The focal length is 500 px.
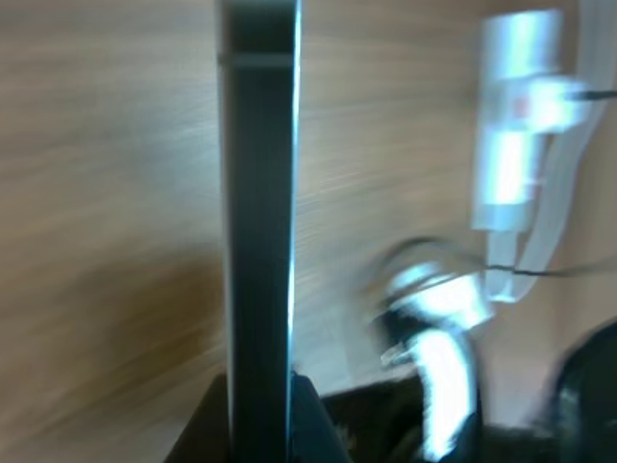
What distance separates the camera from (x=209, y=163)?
0.235 m

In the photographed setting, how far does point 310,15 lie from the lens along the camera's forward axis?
265 mm

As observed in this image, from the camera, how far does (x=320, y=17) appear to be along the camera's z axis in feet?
0.890

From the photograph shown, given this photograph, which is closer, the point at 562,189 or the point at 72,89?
the point at 72,89

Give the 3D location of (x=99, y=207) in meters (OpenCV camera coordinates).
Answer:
(-0.086, -0.010, 0.198)

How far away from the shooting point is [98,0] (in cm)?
18.1

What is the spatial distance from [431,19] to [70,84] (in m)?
0.266

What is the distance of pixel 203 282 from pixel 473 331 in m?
0.360

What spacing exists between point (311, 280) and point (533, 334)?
0.499 metres

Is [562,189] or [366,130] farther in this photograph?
[562,189]

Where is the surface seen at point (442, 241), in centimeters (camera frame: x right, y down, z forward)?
(11.3, 0.8, 43.2)

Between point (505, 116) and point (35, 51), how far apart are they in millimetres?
416

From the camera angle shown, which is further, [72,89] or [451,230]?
[451,230]

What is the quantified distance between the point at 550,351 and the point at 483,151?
0.457 meters

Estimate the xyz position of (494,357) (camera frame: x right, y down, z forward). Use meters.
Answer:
(0.213, 0.145, 0.589)

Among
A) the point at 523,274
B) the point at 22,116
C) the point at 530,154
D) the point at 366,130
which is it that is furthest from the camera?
the point at 523,274

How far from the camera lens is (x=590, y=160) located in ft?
2.390

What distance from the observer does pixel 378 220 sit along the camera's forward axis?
1.157ft

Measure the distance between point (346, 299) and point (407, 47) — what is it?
0.176 metres

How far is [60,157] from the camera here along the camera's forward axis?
0.182 metres

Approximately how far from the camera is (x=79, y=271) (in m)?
0.196

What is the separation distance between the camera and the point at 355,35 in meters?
0.296

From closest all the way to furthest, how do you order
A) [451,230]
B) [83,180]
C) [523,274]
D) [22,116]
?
[22,116] < [83,180] < [451,230] < [523,274]
